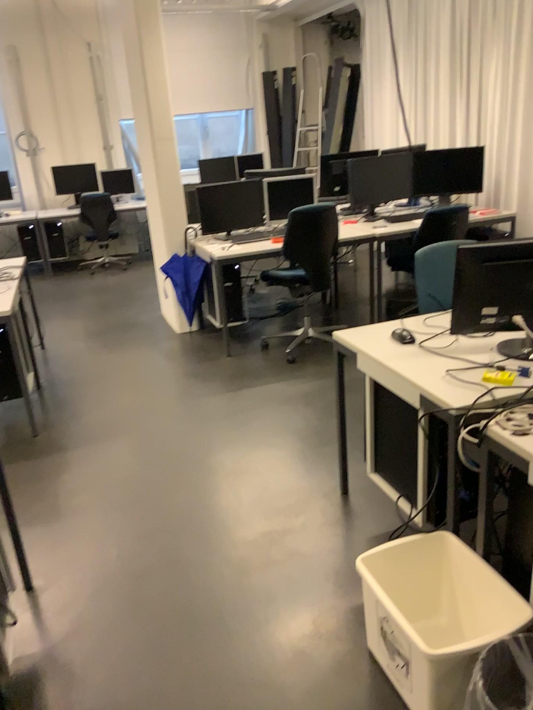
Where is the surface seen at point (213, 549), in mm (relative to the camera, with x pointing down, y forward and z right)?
(744, 2368, -204)

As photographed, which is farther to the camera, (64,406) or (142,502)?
(64,406)

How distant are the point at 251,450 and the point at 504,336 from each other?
4.72 ft

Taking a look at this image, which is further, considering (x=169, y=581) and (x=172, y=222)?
(x=172, y=222)

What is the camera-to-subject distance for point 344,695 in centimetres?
174

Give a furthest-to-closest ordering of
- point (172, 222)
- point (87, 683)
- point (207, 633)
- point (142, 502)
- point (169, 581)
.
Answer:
point (172, 222), point (142, 502), point (169, 581), point (207, 633), point (87, 683)

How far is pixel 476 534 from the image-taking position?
6.75 ft

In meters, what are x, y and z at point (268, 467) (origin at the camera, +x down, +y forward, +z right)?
(0.53, 2.91, 0.01)

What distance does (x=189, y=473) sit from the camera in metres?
2.91

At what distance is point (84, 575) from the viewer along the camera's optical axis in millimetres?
2282

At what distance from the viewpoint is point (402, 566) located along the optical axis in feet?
6.20

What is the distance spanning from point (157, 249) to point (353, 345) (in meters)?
3.05

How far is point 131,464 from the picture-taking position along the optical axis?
303 centimetres

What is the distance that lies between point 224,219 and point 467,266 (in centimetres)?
309

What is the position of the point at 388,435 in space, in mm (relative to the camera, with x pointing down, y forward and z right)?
(294, 2259, 444)

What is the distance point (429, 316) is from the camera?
8.29ft

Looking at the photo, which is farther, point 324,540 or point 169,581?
point 324,540

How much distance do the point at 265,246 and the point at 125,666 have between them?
3094mm

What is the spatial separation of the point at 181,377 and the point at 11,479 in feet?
4.36

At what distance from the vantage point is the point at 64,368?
14.3 ft

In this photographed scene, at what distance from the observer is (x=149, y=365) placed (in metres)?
4.30

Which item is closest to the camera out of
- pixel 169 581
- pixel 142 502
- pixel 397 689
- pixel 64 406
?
pixel 397 689

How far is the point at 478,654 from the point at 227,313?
3267 mm
